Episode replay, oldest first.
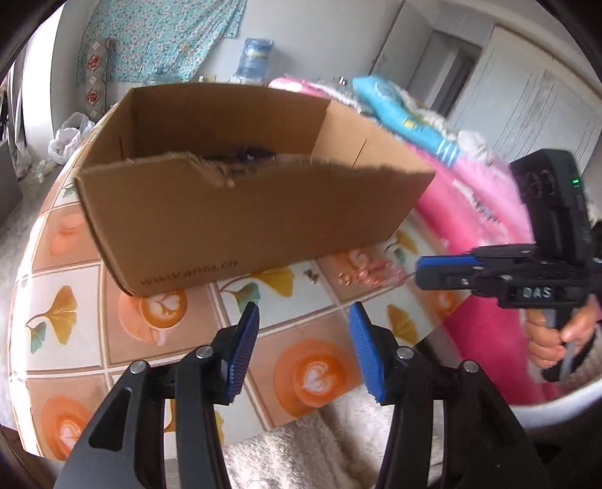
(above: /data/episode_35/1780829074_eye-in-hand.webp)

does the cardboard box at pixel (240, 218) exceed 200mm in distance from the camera No.
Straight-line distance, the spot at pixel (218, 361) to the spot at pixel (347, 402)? 163mm.
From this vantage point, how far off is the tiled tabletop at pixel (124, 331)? 127mm.
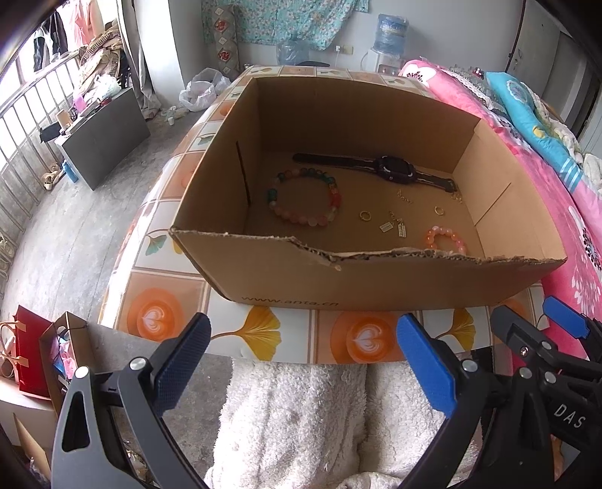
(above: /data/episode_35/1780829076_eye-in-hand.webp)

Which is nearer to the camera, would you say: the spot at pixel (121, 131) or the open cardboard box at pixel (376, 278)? The open cardboard box at pixel (376, 278).
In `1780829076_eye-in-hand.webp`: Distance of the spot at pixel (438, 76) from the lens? 513mm.
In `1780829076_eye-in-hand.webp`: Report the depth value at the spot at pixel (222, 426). 188mm.
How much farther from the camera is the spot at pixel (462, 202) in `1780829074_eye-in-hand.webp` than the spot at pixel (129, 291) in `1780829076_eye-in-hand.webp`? 233mm.
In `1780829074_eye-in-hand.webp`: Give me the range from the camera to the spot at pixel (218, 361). 75mm.
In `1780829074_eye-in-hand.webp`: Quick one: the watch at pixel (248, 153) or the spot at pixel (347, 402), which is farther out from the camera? The watch at pixel (248, 153).
